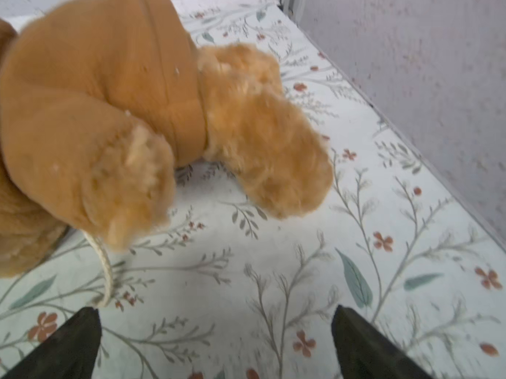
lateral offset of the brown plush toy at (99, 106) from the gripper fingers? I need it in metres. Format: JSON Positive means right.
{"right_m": -0.048}

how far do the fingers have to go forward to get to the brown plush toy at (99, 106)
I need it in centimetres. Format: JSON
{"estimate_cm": 3.8}

